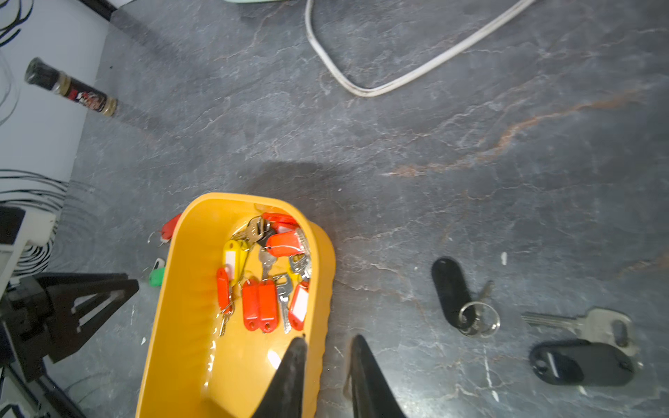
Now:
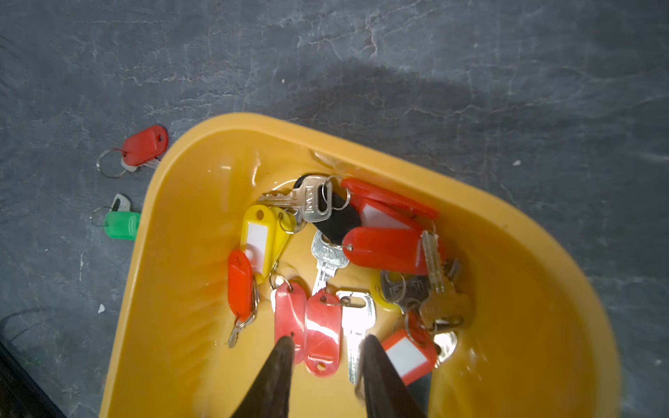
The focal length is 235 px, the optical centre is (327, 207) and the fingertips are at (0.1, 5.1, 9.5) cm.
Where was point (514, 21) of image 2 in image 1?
[326, 132]
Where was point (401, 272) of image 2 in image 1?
[296, 254]
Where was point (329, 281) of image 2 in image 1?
[268, 273]
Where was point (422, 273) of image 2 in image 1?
[303, 250]
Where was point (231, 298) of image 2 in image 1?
[219, 300]
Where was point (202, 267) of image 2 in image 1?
[201, 283]
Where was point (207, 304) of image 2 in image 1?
[205, 306]
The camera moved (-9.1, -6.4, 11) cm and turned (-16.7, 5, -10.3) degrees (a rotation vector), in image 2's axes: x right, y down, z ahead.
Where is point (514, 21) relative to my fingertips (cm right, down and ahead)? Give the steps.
In image 1: (326, 132)
Lens distortion: small
Corrected for the turn = (326, 132) rotated by (16.7, -5, 10.3) degrees = (326, 45)
Shift in x = 326 - 514 = -188 px
Pixels from centre = 326 - 327 = -1 px
Depth = (focal length * move right - pixels from centre * move ahead) / shift = (235 * (-9.1) - (-1) * 11) / (-188) = (-2138.5 - (-11)) / (-188) = -2127.5 / (-188) = 11.3 cm
Right of the camera ~ 9.1 cm
Down from the camera ~ -8.4 cm
Offset = (right, down, depth) - fingertips = (9.1, -8.4, 11.3) - (0.1, 5.1, 9.5) = (9.0, -13.5, 1.8) cm
Is that point where the fingertips would close? no
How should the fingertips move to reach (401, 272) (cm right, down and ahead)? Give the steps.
In image 1: (296, 254)
Lens distortion: small
Corrected for the turn = (296, 254) rotated by (16.7, -5, 10.3) degrees = (273, 177)
Shift in x = 273 - 401 = -128 px
Pixels from centre = 273 - 327 = -54 px
Depth = (focal length * move right - pixels from centre * move ahead) / shift = (235 * (-9.1) - (-54) * 11) / (-128) = (-2138.5 - (-594)) / (-128) = -1544.5 / (-128) = 12.1 cm
Right of the camera ~ 3.8 cm
Down from the camera ~ 3.1 cm
Offset = (right, down, depth) - fingertips = (3.8, 3.1, 12.1) - (0.1, 5.1, 9.5) = (3.7, -2.0, 2.6) cm
Is that point where the fingertips would close? no
